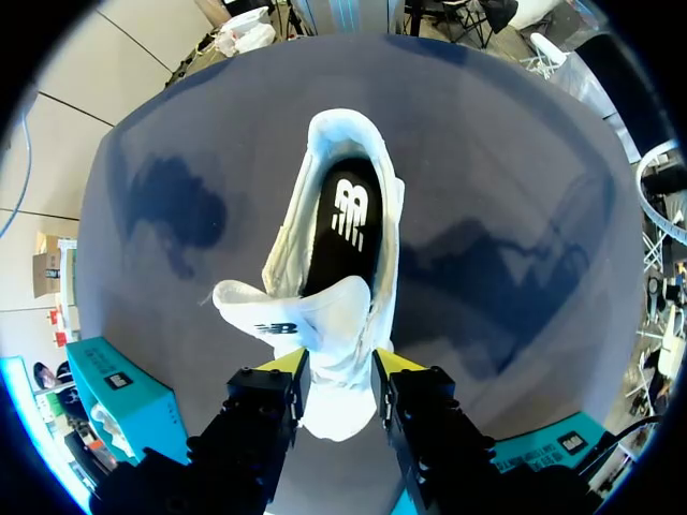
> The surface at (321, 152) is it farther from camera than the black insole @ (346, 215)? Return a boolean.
false
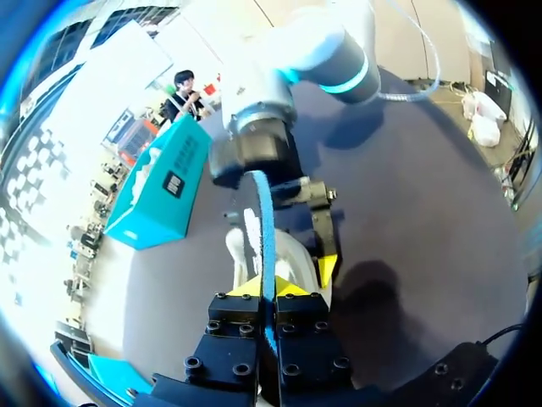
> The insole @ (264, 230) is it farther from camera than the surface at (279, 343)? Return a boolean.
true
